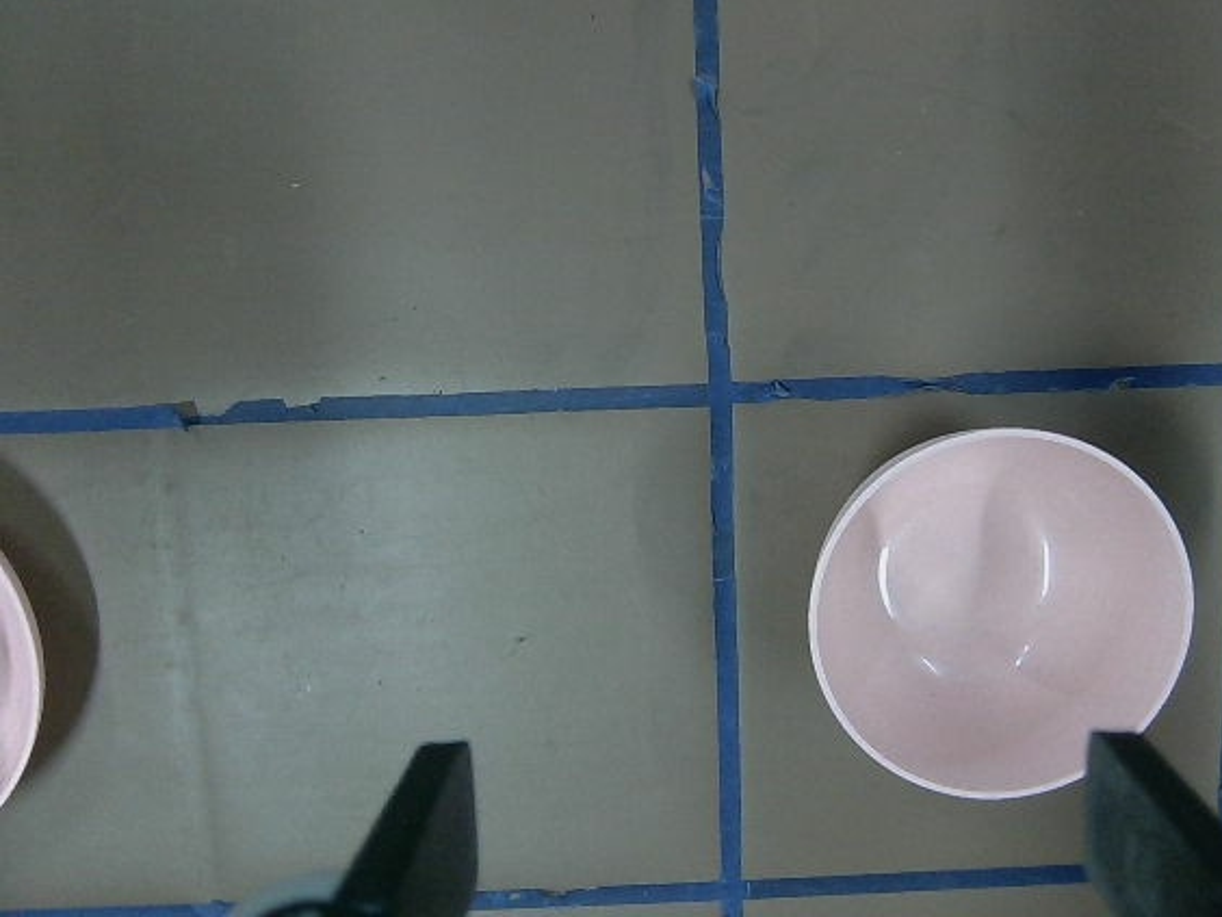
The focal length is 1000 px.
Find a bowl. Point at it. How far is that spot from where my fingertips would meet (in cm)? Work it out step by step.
Where the fingertips would meet: at (774, 766), depth: about 16.0 cm
Bowl: at (1002, 616), depth: about 45.6 cm
Ahead = object depth - fingertip depth = 45.6 - 16.0 = 29.6 cm
Right of the fingertips: about 12.4 cm
Down from the fingertips: about 4.3 cm
Straight-line distance = sqrt(ahead^2 + right^2 + down^2) = sqrt(29.6^2 + 12.4^2 + 4.3^2) = 32.4 cm
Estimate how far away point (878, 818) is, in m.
0.476
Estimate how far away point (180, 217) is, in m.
0.424
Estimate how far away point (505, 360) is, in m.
0.435
